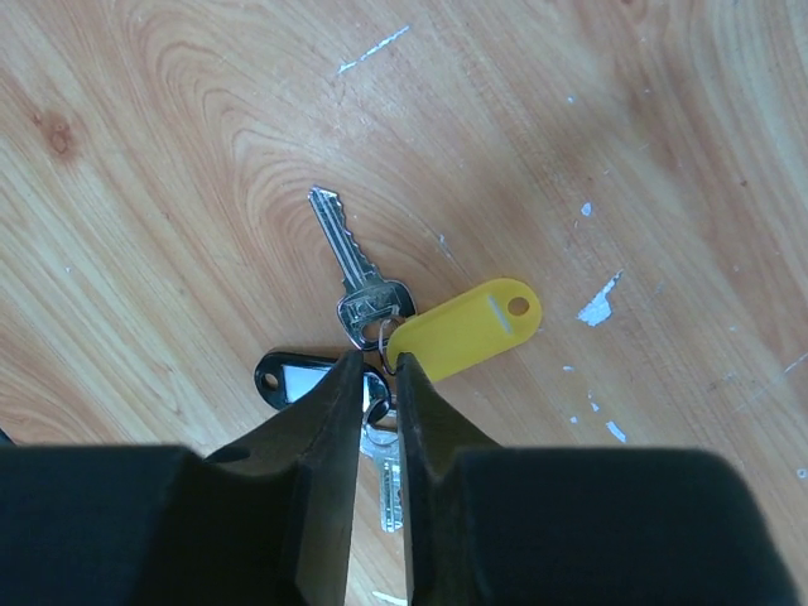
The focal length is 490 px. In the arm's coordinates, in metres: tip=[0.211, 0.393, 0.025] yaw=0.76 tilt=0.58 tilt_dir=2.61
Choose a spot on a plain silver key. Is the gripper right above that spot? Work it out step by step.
Plain silver key: at (371, 299)
Where the gripper would land: (384, 354)
Gap right in the picture ≈ -0.003 m
Gap up in the picture ≈ 0.018 m
Picture right, in the arm's axes = (cos(yaw), sin(yaw)) = (cos(0.76), sin(0.76)) = (0.725, 0.689)
Picture up, in the arm's axes = (-sin(yaw), cos(yaw)) = (-0.689, 0.725)
Move = gap right × picture right + gap up × picture up = -0.003 × (0.725, 0.689) + 0.018 × (-0.689, 0.725) = (-0.015, 0.011) m
New position = tip + move = (0.211, 0.393) + (-0.015, 0.011) = (0.196, 0.404) m
Distance to move = √((-0.015)² + 0.011²) = 0.019 m
Lined up (within 0.02 m)? 0.019 < 0.02, so yes
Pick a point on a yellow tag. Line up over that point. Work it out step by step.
Yellow tag: at (493, 318)
Where the gripper would land: (384, 354)
Gap right in the picture ≈ 0.033 m
Gap up in the picture ≈ 0.016 m
Picture right, in the arm's axes = (cos(yaw), sin(yaw)) = (cos(0.76), sin(0.76)) = (0.725, 0.689)
Picture up, in the arm's axes = (-sin(yaw), cos(yaw)) = (-0.689, 0.725)
Move = gap right × picture right + gap up × picture up = 0.033 × (0.725, 0.689) + 0.016 × (-0.689, 0.725) = (0.013, 0.034) m
New position = tip + move = (0.211, 0.393) + (0.013, 0.034) = (0.224, 0.427) m
Distance to move = √(0.013² + 0.034²) = 0.036 m
Lined up before moving (within 0.02 m)? 0.036 ≥ 0.02, so no
